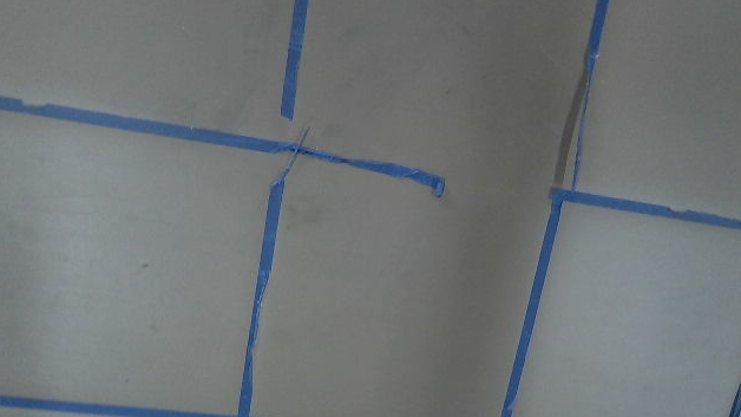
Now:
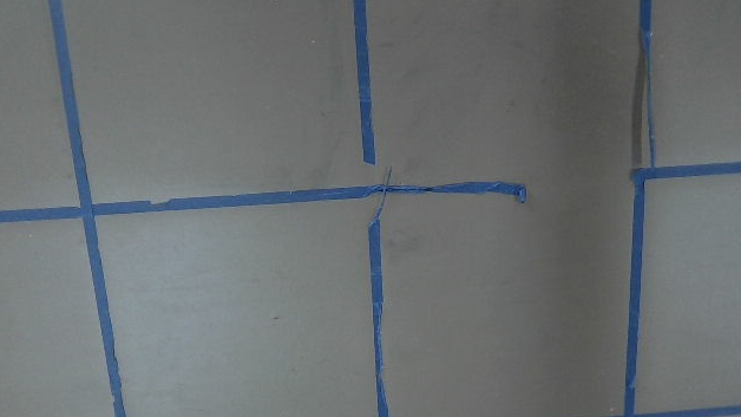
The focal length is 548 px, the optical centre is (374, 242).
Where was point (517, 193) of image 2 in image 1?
[435, 185]
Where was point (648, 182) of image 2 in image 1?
[565, 204]
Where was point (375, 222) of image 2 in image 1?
[280, 183]
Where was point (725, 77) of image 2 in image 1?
[656, 117]
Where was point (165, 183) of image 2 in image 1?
[45, 83]
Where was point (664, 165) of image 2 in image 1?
[584, 191]
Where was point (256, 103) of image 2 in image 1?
[172, 19]
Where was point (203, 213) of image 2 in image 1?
[84, 128]
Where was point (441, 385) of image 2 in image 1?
[316, 374]
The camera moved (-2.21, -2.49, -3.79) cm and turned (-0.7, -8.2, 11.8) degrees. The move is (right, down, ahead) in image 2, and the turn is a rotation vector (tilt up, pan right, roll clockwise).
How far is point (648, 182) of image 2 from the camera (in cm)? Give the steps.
Match in image 1: (565, 204)
Lens distortion: small
Without the rotation = (565, 204) rotated by (0.7, 8.2, -11.8) degrees = (644, 146)
Parallax in y = 146 - 182 = -36 px
Pixels from centre = 146 - 242 = -96 px
Depth = (focal length * move down - pixels from centre * move ahead) / parallax = (548 * (-2.49) - (-96) * (-3.79)) / (-36) = (-1364.52 - 363.84) / (-36) = -1728.36 / (-36) = 48.0 cm
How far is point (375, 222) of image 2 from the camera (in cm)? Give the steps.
Match in image 1: (280, 183)
Lens distortion: small
Without the rotation = (280, 183) rotated by (0.7, 8.2, -11.8) degrees = (348, 189)
Parallax in y = 189 - 222 = -33 px
Pixels from centre = 189 - 242 = -53 px
Depth = (focal length * move down - pixels from centre * move ahead) / parallax = (548 * (-2.49) - (-53) * (-3.79)) / (-33) = (-1364.52 - 200.87) / (-33) = -1565.39 / (-33) = 47.4 cm
